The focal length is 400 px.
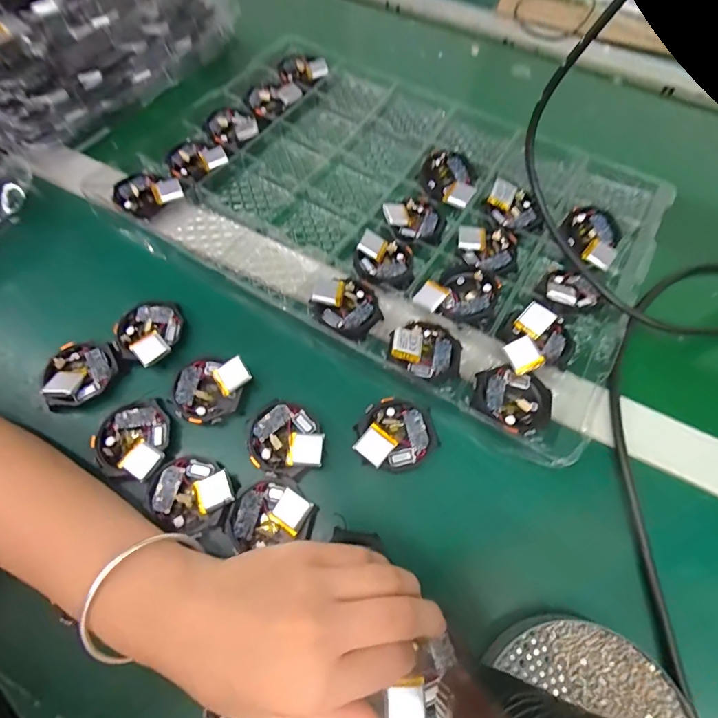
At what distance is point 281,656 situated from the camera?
0.557 feet

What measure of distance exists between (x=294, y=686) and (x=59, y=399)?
0.235 m

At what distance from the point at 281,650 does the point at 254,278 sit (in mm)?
250

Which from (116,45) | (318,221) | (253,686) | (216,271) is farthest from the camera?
(116,45)

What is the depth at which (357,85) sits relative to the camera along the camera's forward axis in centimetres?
43.9

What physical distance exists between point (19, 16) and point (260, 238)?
29.1 centimetres

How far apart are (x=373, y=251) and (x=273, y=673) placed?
0.923 feet

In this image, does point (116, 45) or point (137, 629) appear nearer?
point (137, 629)

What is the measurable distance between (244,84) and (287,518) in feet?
1.405

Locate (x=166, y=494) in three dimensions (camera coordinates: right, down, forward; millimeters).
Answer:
(-122, 86, 251)

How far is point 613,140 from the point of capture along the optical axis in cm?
45.2

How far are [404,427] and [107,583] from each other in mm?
185

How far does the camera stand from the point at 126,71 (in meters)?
0.405

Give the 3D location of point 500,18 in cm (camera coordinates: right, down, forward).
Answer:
(17.4, -42.0, 48.9)

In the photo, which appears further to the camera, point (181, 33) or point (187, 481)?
point (181, 33)

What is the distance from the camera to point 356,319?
0.301 metres

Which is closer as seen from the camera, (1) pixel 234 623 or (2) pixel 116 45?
(1) pixel 234 623

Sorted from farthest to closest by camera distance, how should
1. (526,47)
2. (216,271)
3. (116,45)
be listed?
(526,47)
(116,45)
(216,271)

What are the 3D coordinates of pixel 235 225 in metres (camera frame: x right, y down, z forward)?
(-0.109, -0.118, 0.350)

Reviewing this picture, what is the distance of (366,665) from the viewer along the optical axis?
180 millimetres

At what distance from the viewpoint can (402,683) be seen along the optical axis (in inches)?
8.24

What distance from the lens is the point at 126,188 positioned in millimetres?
343

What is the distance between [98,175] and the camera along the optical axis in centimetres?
35.0
